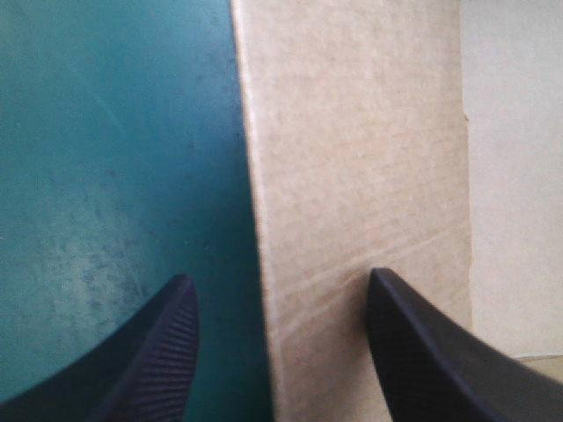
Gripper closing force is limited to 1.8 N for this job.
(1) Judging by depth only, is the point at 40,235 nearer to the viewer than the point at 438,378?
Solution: no
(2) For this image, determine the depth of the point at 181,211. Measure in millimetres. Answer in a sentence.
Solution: It's 205 mm away.
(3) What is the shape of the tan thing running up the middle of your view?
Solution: A long, straight-edged strip
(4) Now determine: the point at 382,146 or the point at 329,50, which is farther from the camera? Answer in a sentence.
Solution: I'd go with the point at 382,146.
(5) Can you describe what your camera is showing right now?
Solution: Two dark, blurry gripper fingertips reach in from the bottom of a close-up view of a tan, cardboard-like strip, with a dark teal surface on the left and a pale area on the right.
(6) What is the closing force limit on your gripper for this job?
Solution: My gripper's closing force is limited to 1.8 N.
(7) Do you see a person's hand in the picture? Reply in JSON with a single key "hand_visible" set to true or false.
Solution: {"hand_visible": false}
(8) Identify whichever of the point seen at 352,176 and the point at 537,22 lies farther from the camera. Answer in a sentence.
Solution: The point at 537,22 is deeper.
